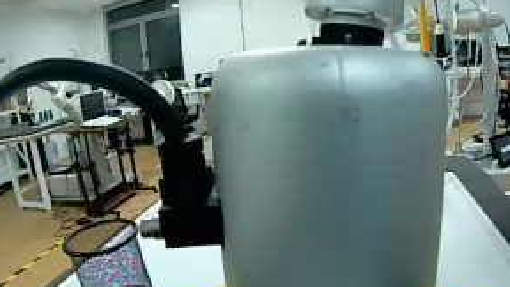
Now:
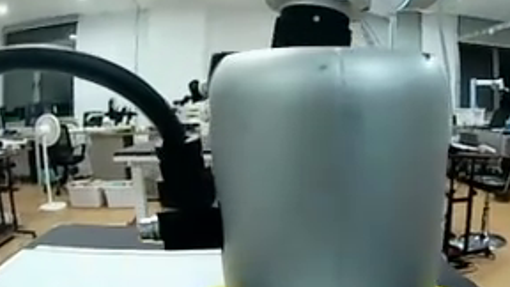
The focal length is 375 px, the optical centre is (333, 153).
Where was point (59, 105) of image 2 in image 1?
[169, 70]
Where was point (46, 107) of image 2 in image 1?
[157, 73]
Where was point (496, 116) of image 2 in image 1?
out of view
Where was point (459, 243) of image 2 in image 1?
out of view
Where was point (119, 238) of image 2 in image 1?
hidden
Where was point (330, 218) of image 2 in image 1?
moved
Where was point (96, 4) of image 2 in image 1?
out of view
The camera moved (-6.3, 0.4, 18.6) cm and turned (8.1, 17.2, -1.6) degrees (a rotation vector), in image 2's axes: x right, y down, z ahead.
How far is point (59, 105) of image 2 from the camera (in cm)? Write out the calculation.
In image 1: (169, 70)
Lens distortion: too large to triangulate
Depth ≈ 443.5 cm
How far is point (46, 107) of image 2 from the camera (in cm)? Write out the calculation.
In image 1: (157, 73)
Lens distortion: too large to triangulate
Depth ≈ 439.5 cm
